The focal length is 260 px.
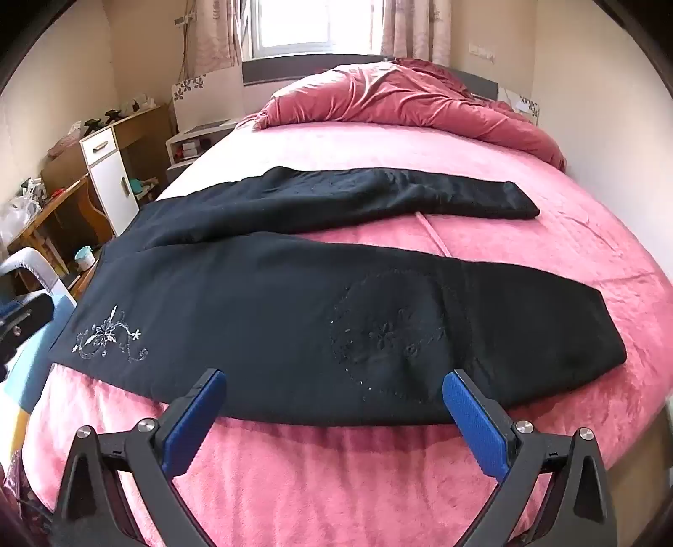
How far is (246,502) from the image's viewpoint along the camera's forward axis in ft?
0.432

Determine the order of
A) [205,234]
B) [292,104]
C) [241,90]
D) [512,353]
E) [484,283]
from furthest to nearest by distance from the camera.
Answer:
1. [241,90]
2. [292,104]
3. [205,234]
4. [484,283]
5. [512,353]

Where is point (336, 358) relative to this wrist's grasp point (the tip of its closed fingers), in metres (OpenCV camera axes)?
(0.001, 0.017, 0.080)

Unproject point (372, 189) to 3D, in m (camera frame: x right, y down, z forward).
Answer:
(0.055, -0.150, 0.351)

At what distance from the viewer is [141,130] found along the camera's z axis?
123.8 centimetres

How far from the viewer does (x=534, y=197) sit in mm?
470

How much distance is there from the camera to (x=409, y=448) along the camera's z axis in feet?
0.524

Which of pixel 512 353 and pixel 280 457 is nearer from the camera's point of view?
pixel 280 457

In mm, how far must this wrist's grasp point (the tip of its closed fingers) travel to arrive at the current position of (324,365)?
80

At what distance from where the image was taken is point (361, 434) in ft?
0.563

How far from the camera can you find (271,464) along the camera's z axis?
0.155 metres

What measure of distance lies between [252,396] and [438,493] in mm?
161

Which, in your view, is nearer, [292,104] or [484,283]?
[484,283]

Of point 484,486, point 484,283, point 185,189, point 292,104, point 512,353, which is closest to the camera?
point 484,486

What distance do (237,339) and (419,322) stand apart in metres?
0.166

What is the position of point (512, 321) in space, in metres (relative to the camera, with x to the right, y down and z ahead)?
(0.184, 0.028, 0.220)

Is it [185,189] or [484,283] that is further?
[185,189]

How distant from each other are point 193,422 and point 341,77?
1.244 metres

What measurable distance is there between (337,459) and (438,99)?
4.195ft

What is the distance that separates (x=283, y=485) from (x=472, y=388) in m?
0.144

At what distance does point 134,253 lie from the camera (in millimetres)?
294

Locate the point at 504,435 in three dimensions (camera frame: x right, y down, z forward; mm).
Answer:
(55, 46, 61)

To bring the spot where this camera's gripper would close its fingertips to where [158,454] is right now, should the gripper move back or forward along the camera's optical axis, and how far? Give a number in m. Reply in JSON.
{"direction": "back", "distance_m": 0.075}

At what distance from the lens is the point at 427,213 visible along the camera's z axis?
1.178 feet

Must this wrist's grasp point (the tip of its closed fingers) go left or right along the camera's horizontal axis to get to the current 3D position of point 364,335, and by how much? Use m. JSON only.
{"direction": "right", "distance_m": 0.025}

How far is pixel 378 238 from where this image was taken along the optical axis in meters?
0.316

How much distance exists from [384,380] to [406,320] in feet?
0.206
